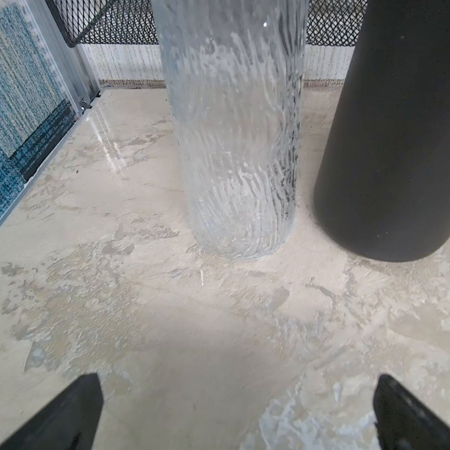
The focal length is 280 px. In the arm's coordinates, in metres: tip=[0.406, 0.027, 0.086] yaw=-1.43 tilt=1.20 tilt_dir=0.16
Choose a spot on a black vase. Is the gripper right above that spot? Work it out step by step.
Black vase: pixel (427, 124)
Spot straight below the gripper: (239, 431)
Gap right in the picture ≈ 0.093 m
Gap up in the picture ≈ 0.093 m
Picture right, in the arm's axes = (cos(yaw), sin(yaw)) = (cos(-1.43), sin(-1.43)) = (0.140, -0.990)
Picture up, in the arm's axes = (-sin(yaw), cos(yaw)) = (0.990, 0.140)
Move = gap right × picture right + gap up × picture up = 0.093 × (0.140, -0.990) + 0.093 × (0.990, 0.140) = (0.105, -0.079) m
Target = tip + move = (0.406, 0.027) + (0.105, -0.079) = (0.511, -0.052) m
Length of the move = √(0.105² + (-0.079)²) = 0.131 m
Lined up (within 0.02 m)? 0.131 ≥ 0.02, so no
